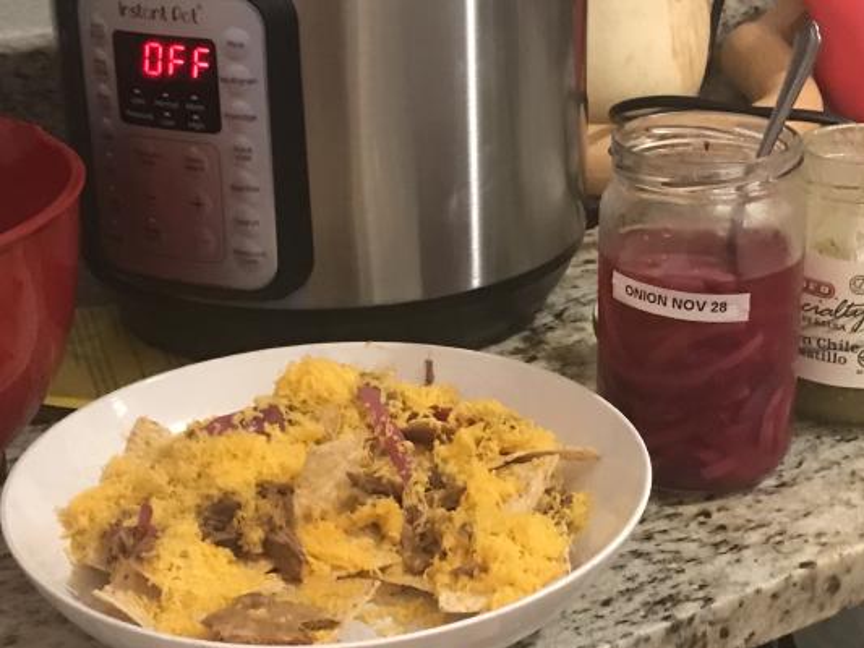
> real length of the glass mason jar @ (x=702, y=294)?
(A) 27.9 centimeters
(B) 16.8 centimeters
B
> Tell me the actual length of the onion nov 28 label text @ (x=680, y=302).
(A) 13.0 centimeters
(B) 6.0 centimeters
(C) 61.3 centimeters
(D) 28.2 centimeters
B
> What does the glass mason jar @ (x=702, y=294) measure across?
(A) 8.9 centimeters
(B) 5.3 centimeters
A
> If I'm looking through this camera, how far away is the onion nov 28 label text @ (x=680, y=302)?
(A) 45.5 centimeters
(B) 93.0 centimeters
B
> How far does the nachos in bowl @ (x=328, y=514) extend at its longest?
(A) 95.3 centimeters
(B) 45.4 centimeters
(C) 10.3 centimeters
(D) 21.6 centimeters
D
